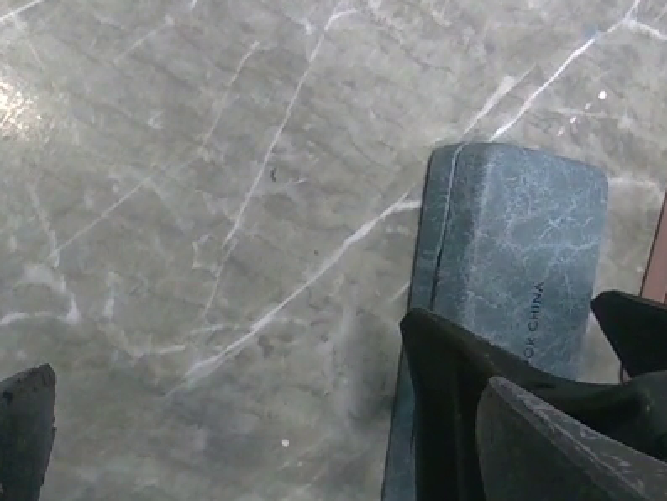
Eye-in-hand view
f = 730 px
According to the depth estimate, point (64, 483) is 9 in from the camera.
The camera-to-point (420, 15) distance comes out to 11 in.
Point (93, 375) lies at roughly 9 in from the camera.
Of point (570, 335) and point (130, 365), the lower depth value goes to point (130, 365).
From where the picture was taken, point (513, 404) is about 5 in away.
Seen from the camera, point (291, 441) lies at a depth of 11 in.
